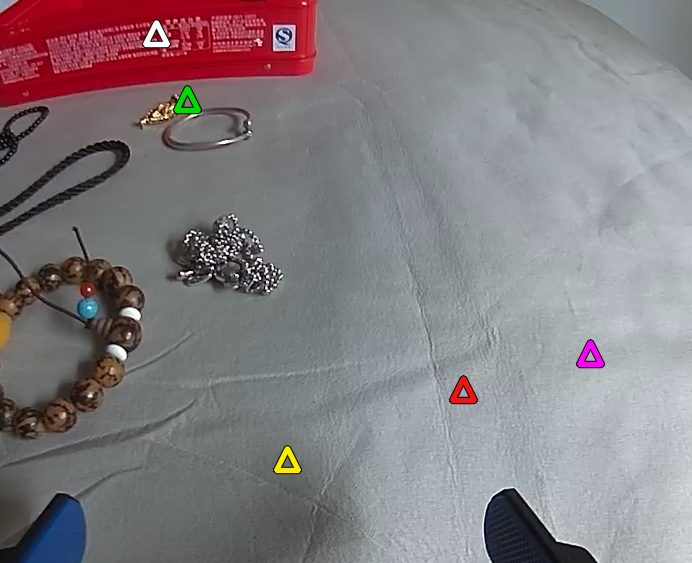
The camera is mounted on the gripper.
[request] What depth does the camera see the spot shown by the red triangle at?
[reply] 17.1 cm
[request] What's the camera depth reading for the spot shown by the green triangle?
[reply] 29.5 cm
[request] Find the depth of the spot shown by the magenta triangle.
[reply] 18.9 cm
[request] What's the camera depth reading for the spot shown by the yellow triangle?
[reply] 14.5 cm
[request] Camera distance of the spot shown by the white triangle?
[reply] 28.8 cm
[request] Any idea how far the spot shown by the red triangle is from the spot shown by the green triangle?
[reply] 24.5 cm
